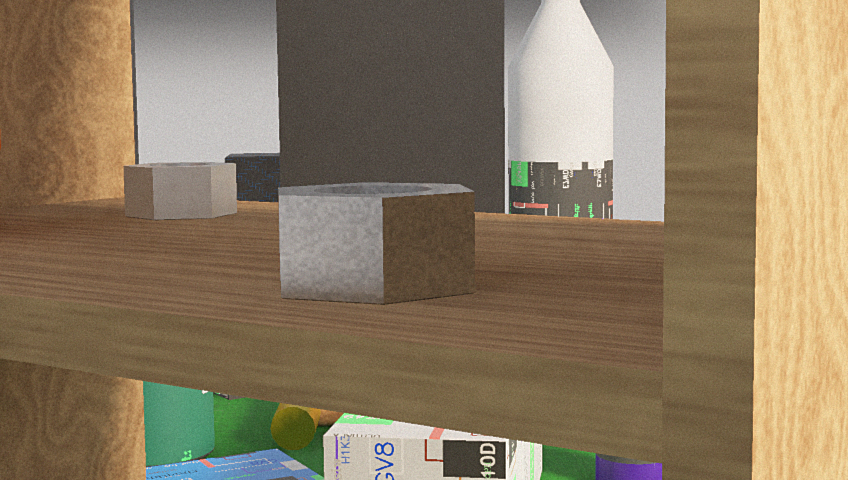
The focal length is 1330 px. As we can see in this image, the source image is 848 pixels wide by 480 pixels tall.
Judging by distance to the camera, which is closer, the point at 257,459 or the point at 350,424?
the point at 350,424

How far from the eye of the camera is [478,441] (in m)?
0.538

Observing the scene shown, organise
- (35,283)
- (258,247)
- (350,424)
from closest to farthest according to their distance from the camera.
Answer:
(35,283) → (258,247) → (350,424)

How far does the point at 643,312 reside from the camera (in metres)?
0.240

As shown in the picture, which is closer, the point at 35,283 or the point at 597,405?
the point at 597,405

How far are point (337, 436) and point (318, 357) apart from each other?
32.8 cm

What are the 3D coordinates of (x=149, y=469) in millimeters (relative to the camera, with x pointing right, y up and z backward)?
(-137, -115, -665)

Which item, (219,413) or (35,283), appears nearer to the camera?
(35,283)

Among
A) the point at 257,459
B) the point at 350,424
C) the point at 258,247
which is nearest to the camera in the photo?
the point at 258,247

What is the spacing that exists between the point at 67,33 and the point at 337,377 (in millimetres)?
321

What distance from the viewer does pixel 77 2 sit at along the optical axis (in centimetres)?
50.6

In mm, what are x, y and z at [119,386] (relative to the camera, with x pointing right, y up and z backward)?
(-123, -59, -534)

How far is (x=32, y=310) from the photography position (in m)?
0.266

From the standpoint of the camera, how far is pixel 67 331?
26.1cm

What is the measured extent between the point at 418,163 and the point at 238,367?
9.821 feet

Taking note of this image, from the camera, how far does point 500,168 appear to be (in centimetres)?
323.8

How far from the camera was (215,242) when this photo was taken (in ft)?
1.189

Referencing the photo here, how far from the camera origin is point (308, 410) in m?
0.798

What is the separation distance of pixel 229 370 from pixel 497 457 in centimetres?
31.4

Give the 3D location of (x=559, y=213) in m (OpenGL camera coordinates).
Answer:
(0.111, 0.022, -1.083)

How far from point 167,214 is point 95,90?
110mm

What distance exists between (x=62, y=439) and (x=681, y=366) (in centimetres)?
37.4

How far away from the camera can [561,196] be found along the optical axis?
42.59 inches
